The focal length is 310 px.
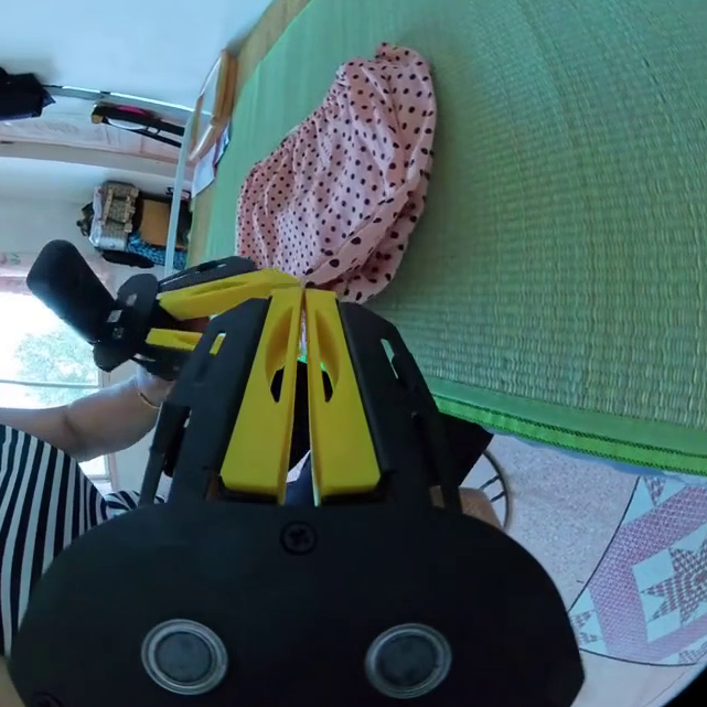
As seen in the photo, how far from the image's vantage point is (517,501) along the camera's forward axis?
930 millimetres

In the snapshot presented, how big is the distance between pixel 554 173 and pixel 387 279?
22.0cm

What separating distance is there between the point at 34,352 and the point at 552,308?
15.945 feet

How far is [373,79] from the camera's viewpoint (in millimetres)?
333

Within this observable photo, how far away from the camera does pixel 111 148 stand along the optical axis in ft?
5.620

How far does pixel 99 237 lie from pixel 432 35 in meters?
3.291

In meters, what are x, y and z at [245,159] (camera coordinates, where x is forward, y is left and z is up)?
(0.825, 0.339, 0.622)

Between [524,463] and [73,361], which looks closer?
[524,463]

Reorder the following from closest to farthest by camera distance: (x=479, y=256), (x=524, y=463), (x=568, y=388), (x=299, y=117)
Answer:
1. (x=568, y=388)
2. (x=479, y=256)
3. (x=299, y=117)
4. (x=524, y=463)

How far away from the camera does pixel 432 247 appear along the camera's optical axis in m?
0.335

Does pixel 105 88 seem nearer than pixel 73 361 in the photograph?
Yes

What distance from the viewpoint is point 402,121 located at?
0.327 meters

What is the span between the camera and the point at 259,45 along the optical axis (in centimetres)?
73.3

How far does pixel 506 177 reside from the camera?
0.259 metres

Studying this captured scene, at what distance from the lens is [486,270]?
0.946 ft

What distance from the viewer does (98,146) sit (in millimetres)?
1630

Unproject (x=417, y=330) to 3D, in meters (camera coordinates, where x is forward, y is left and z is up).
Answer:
(0.357, -0.074, 0.025)

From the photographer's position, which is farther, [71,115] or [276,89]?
[71,115]

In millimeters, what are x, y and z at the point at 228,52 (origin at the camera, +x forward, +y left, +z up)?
(874, 515, 1338)

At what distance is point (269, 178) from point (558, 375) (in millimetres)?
695

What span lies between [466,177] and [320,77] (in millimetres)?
475

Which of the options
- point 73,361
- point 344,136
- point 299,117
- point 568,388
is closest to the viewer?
point 568,388

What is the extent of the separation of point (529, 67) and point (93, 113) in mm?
2192
